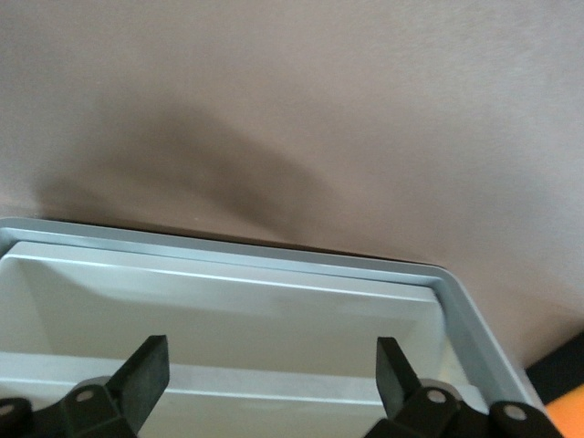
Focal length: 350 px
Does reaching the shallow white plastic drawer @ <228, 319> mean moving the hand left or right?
left
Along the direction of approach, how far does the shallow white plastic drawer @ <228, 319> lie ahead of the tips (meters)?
0.060
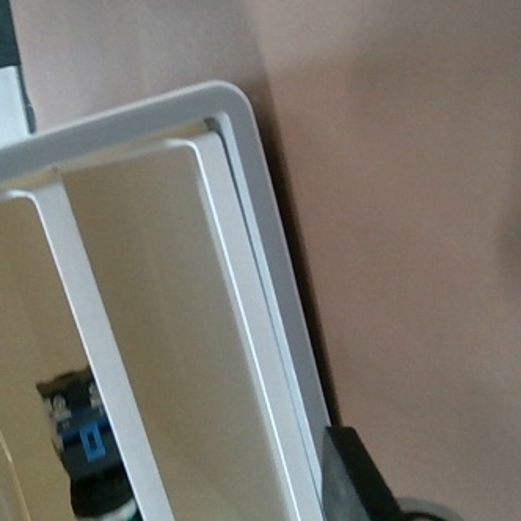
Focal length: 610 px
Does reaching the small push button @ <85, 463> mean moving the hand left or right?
left
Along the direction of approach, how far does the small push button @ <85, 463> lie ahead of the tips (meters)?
0.096
